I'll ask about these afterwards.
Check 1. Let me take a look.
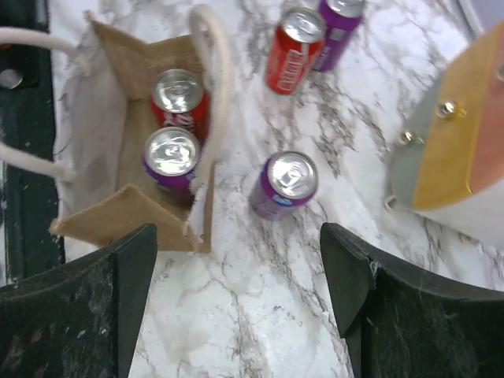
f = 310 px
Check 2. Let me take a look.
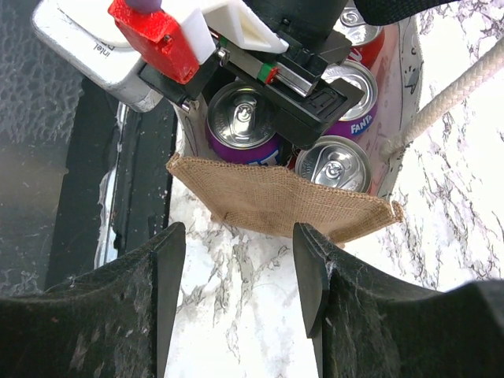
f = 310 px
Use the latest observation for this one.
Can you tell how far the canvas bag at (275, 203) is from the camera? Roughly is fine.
Around 22 centimeters.
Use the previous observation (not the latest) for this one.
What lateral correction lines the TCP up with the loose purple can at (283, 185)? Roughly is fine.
Right: 4 centimeters.
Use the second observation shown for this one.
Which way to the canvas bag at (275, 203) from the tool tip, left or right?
Right.
